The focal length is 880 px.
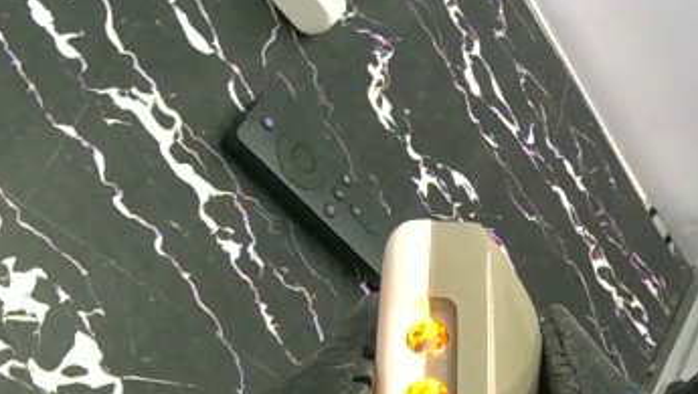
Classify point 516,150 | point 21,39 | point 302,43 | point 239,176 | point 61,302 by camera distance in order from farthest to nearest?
point 516,150 → point 302,43 → point 239,176 → point 21,39 → point 61,302

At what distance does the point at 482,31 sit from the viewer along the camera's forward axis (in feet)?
2.09

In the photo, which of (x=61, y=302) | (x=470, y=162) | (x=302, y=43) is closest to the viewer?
(x=61, y=302)

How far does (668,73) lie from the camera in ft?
2.41

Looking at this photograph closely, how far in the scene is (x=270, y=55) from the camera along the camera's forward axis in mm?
468

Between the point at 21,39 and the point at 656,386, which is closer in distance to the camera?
the point at 21,39

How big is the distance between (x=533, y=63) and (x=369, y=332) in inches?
22.76

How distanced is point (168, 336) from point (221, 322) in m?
0.03

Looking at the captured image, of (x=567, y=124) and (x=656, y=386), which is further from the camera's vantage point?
(x=567, y=124)

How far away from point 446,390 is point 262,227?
31.8cm

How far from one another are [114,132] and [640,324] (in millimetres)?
425

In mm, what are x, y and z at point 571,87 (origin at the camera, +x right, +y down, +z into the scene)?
(183, -90, 703)

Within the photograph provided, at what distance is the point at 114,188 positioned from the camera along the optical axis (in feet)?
1.23

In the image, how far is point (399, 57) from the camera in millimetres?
550

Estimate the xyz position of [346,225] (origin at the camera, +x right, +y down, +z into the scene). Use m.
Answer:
(0.000, 0.014, 0.440)

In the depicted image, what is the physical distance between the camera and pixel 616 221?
2.207 feet

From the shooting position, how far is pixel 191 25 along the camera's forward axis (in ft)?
1.44

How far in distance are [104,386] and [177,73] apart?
152mm

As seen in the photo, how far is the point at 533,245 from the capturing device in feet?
1.89

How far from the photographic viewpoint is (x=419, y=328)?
0.364ft

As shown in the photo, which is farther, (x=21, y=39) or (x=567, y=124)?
(x=567, y=124)

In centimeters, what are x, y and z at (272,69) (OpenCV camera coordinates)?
(-3.8, -6.6, 46.7)

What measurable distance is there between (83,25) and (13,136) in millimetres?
67
